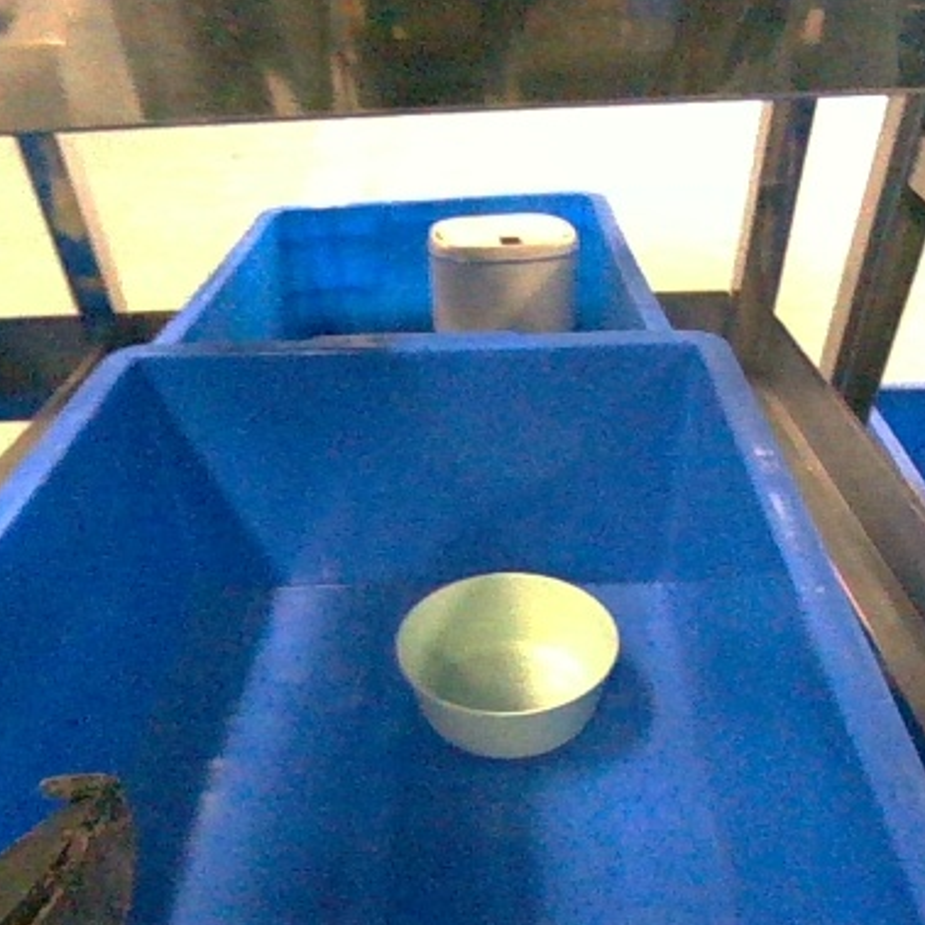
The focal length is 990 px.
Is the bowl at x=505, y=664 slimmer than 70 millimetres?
no
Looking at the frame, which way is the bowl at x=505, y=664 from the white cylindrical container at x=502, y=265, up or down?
down
